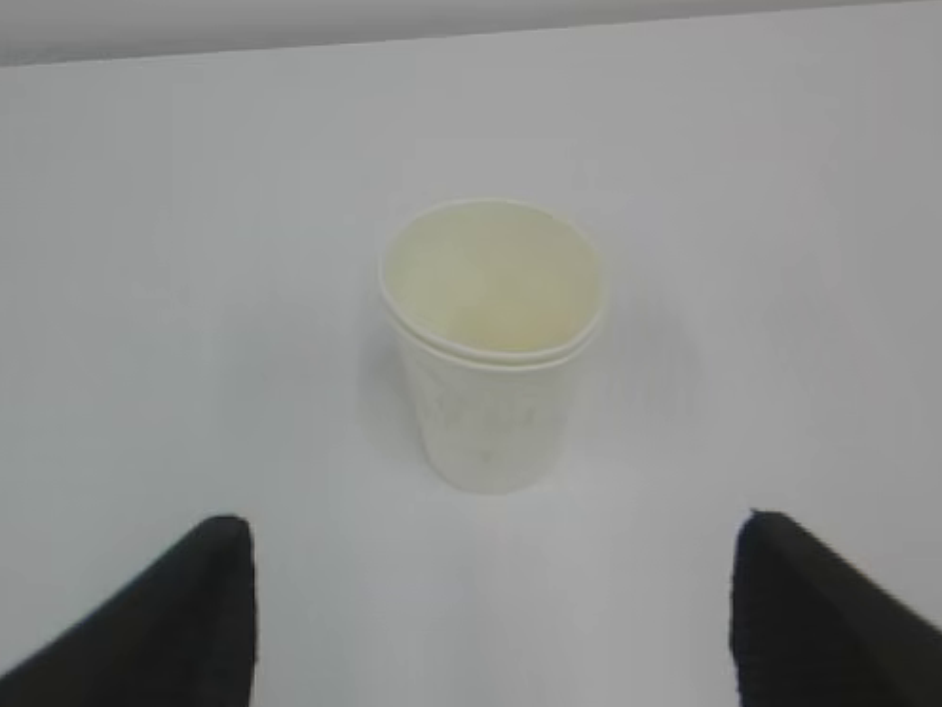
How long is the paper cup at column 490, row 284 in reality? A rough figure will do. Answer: About 10cm
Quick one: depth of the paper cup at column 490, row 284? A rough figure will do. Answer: About 33cm
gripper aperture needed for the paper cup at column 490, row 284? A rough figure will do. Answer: About 6cm
